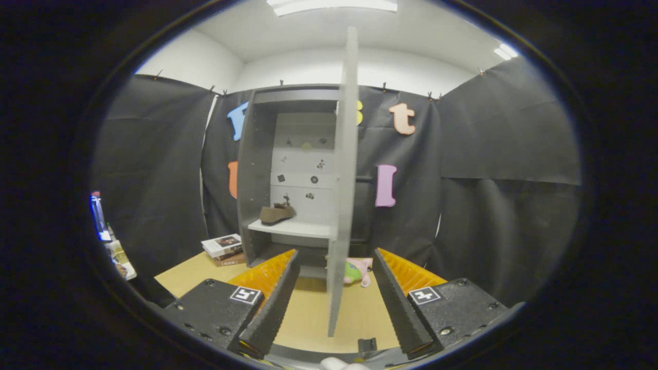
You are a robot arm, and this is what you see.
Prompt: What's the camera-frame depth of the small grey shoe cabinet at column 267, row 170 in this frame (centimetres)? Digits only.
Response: 73.8

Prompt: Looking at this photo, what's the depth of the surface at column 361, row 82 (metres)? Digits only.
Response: 0.929

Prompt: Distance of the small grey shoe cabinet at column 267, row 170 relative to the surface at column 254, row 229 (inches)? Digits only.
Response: 12.8

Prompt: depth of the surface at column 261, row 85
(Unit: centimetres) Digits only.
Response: 98.5

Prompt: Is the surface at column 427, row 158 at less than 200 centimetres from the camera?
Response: Yes

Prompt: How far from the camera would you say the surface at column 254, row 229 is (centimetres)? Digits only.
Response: 56.8

